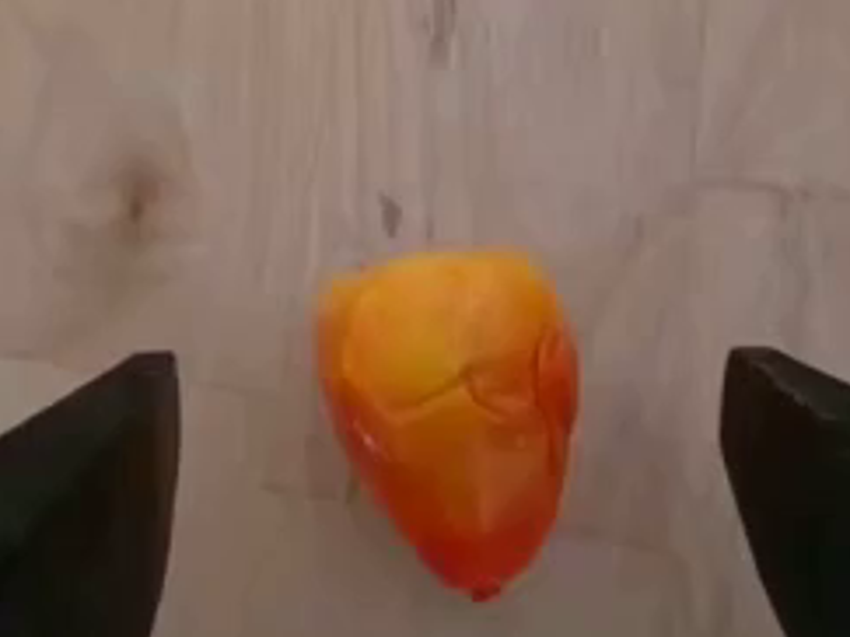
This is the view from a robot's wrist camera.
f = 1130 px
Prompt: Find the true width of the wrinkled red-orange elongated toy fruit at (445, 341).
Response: ~0.024 m

